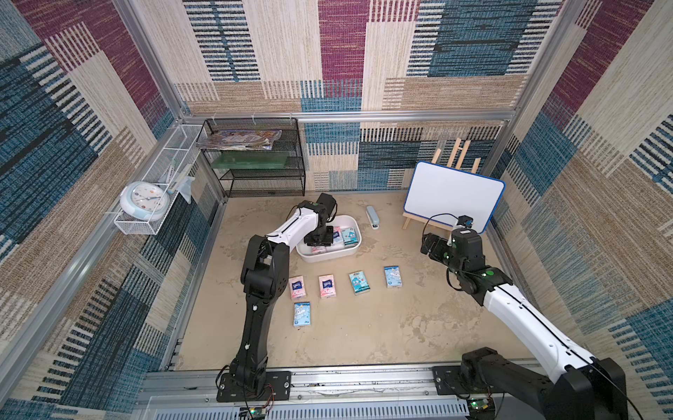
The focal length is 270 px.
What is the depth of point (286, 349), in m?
0.817
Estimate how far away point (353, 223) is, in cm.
103.9
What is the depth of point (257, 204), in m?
1.192
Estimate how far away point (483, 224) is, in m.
0.954
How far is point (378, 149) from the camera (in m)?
1.107
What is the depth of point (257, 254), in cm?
58.9
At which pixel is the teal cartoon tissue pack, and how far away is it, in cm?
(359, 284), 91.6 cm
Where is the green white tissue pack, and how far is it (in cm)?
(349, 235), 104.2 cm
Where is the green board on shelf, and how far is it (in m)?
(226, 159), 1.005 m
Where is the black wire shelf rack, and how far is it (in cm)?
(289, 181), 121.4 cm
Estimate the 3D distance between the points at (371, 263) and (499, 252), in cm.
52.1
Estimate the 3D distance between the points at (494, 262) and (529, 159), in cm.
38.8
